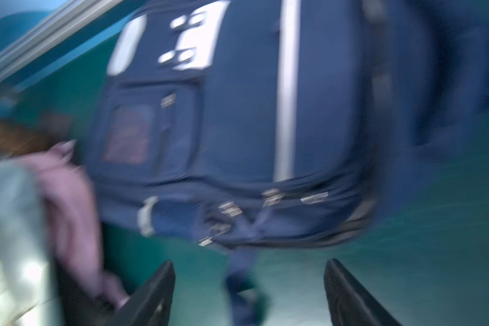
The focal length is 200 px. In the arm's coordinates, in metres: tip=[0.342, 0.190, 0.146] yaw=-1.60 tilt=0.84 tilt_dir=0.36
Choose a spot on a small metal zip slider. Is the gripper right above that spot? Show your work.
Small metal zip slider: pixel (273, 195)
Going straight down, the gripper lands at: (296, 252)
Gap right in the picture ≈ -0.010 m
Gap up in the picture ≈ 0.051 m
Picture right, in the arm's axes = (cos(yaw), sin(yaw)) = (cos(-1.60), sin(-1.60)) = (-0.029, -1.000)
Picture up, in the arm's axes = (-sin(yaw), cos(yaw)) = (1.000, -0.029)
Move = gap right × picture right + gap up × picture up = -0.010 × (-0.029, -1.000) + 0.051 × (1.000, -0.029) = (0.051, 0.009) m
Goal = tip + move = (0.342, 0.190) + (0.051, 0.009) = (0.393, 0.199) m
Distance to move = √(0.051² + 0.009²) = 0.052 m
Lined up (within 0.02 m)? 0.052 ≥ 0.02, so no
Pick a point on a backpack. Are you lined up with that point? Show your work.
Backpack: pixel (289, 105)
Going straight down, the gripper lands at: (296, 252)
Gap right in the picture ≈ 0.010 m, after correcting for the viewing angle (in raw pixels, the point is left of the landing spot)
Gap up in the picture ≈ 0.132 m
Picture right, in the arm's axes = (cos(yaw), sin(yaw)) = (cos(-1.60), sin(-1.60)) = (-0.029, -1.000)
Picture up, in the arm's axes = (-sin(yaw), cos(yaw)) = (1.000, -0.029)
Move = gap right × picture right + gap up × picture up = 0.010 × (-0.029, -1.000) + 0.132 × (1.000, -0.029) = (0.132, -0.014) m
Goal = tip + move = (0.342, 0.190) + (0.132, -0.014) = (0.474, 0.176) m
Distance to move = √(0.132² + (-0.014)²) = 0.133 m
Lined up (within 0.02 m)? 0.133 ≥ 0.02, so no
